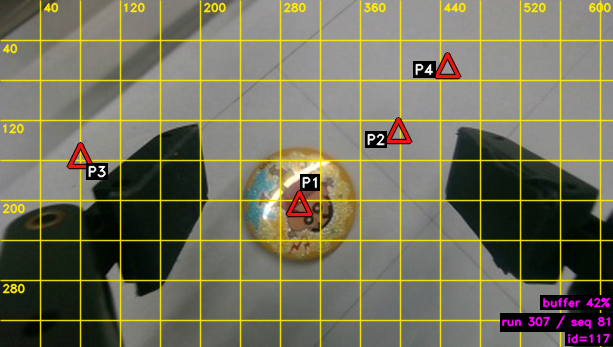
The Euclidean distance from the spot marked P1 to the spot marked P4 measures 0.09 m.
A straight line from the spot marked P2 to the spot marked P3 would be 0.13 m long.
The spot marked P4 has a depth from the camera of 0.14 m.
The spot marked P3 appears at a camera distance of 0.13 m.
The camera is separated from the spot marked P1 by 0.12 m.
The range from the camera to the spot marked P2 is 0.13 m.
